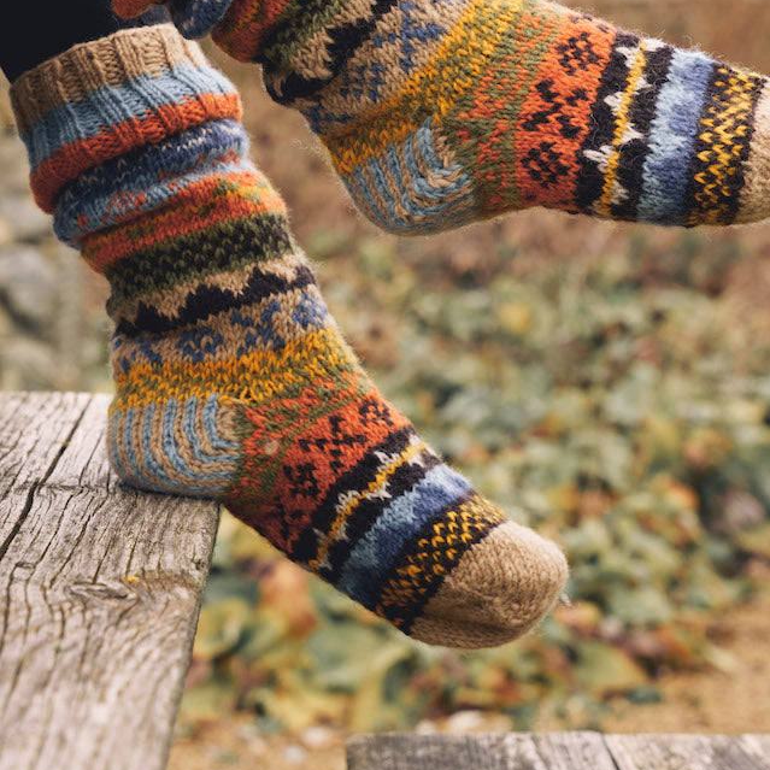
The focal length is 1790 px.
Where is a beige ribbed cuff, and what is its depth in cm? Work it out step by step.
Position in the image: (100, 69)
Opposite edges: (10, 100), (195, 41)
Size in the image = √((195 - 10)² + (100 - 41)²) = 194 px
Real size ≈ 10.0 cm
Depth = focal length × real size / size in the image = 1790 × 10.0 / 194 = 92.3 cm
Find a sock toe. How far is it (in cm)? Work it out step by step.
Position in the image: (494, 591)
Opposite edges: (422, 641), (558, 547)
Size in the image = √((558 - 422)² + (641 - 547)²) = 165 px
Real size ≈ 8.4 cm
Depth = focal length × real size / size in the image = 1790 × 8.4 / 165 = 91.1 cm
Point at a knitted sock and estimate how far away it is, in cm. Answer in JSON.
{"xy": [428, 39], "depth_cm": 91.2}
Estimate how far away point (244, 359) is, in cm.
92.2
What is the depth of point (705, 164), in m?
0.879
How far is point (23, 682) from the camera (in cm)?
69.5
